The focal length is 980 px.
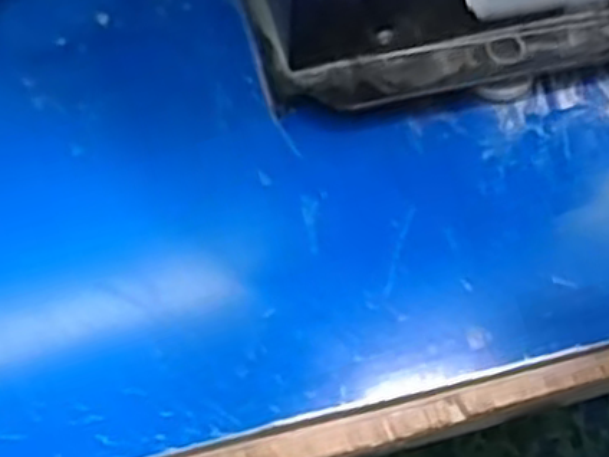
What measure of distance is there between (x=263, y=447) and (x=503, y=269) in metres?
0.098

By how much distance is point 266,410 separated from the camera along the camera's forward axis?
0.296m

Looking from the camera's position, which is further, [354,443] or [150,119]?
[150,119]

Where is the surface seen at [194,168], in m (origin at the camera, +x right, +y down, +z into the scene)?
(-0.037, -0.020, 0.333)

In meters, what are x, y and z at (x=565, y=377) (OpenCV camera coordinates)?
(0.082, 0.047, 0.306)

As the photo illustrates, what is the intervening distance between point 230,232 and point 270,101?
53mm

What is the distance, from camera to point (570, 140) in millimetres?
345

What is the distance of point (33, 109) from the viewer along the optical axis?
1.125 ft

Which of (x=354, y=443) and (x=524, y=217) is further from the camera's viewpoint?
(x=524, y=217)

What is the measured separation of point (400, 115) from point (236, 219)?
0.235 feet

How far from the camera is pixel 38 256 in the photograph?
31.7 centimetres

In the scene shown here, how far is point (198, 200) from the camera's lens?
1.077 ft

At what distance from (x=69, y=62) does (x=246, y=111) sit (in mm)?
66

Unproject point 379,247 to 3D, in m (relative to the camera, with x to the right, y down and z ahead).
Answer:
(0.025, 0.007, 0.324)

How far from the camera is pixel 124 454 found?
28.6 cm

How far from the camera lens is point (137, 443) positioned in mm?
288

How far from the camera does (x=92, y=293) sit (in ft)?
1.019

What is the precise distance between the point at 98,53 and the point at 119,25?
0.59 inches

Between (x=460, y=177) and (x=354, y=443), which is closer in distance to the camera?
(x=354, y=443)

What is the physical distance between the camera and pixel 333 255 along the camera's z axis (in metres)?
0.321

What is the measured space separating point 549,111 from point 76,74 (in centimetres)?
16.6
